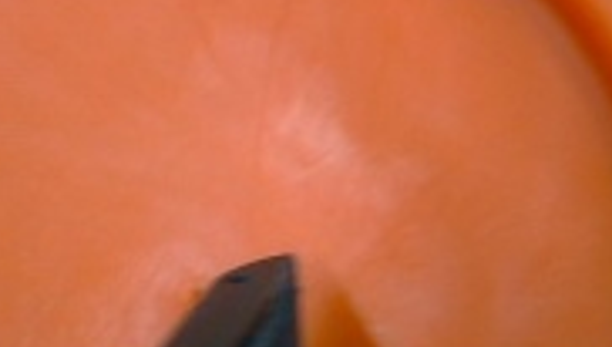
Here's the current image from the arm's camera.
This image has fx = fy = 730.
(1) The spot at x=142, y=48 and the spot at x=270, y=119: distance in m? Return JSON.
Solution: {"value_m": 0.026}
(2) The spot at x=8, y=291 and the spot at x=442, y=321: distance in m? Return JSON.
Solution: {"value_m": 0.061}
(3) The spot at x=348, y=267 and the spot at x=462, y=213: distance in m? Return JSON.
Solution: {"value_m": 0.017}
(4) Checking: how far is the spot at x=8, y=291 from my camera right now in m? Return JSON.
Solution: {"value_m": 0.110}
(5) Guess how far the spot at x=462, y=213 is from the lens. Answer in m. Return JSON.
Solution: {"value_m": 0.097}
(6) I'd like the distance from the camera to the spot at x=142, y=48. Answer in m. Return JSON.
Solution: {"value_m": 0.124}
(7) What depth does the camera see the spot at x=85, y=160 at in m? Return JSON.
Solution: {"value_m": 0.117}
